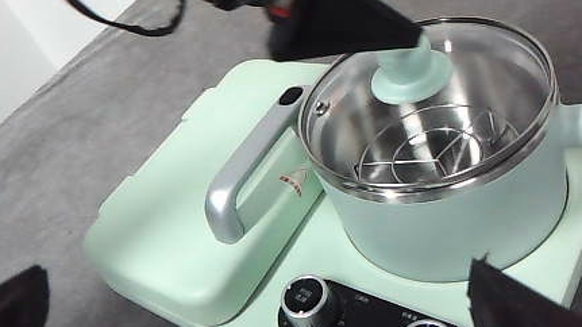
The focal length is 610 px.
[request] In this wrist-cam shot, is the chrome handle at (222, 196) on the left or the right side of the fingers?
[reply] Left
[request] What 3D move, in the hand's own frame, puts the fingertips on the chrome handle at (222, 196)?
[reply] Left: 2.6 centimetres, down: 12.6 centimetres, forward: 28.7 centimetres
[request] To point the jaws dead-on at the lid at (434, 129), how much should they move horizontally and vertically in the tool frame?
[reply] Right: 11.0 centimetres, down: 6.1 centimetres
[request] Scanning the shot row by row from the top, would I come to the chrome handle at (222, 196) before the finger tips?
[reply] Yes
